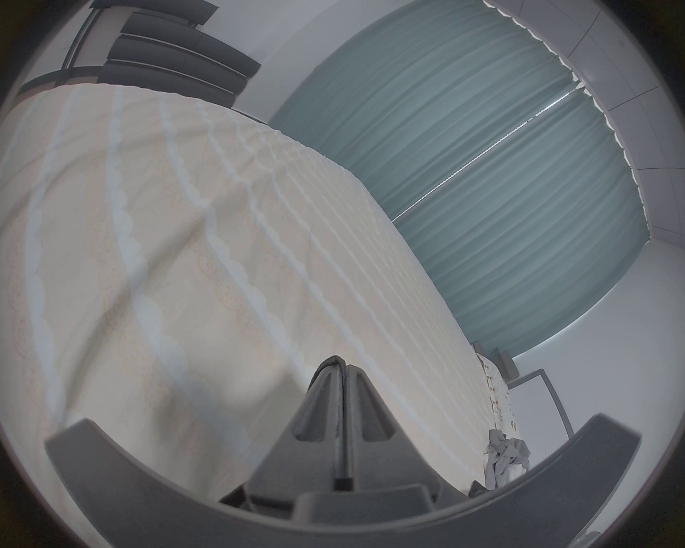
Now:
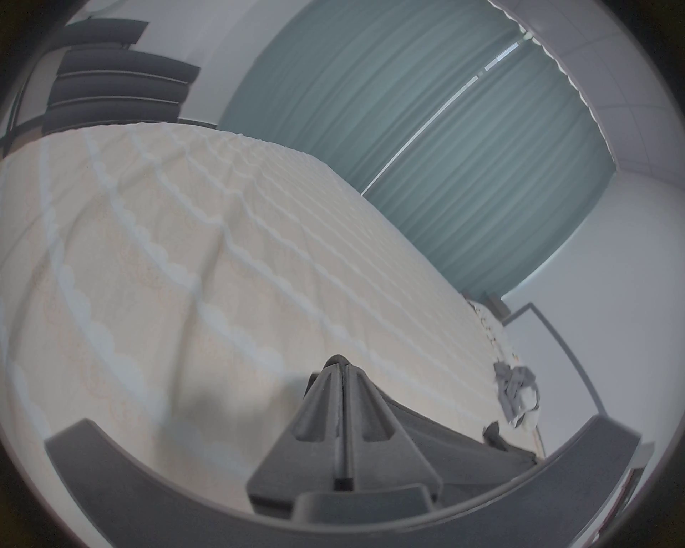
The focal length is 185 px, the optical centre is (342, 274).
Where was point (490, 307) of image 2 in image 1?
[499, 365]
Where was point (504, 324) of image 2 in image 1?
[510, 387]
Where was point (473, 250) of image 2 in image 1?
[494, 302]
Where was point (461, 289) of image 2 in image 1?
[473, 340]
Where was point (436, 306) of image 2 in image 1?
[445, 358]
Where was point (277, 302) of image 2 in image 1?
[238, 320]
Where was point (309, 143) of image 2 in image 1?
[350, 161]
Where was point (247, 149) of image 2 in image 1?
[279, 146]
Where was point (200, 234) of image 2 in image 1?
[178, 214]
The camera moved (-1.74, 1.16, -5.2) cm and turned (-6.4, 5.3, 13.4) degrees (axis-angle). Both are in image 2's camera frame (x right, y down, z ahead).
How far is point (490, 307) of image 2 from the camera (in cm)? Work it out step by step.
Same point in image 1: (499, 365)
Lens distortion: too large to triangulate
Depth by eye ≈ 151.7 cm
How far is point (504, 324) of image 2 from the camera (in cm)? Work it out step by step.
Same point in image 1: (510, 387)
Lens distortion: too large to triangulate
Depth by eye ≈ 135.4 cm
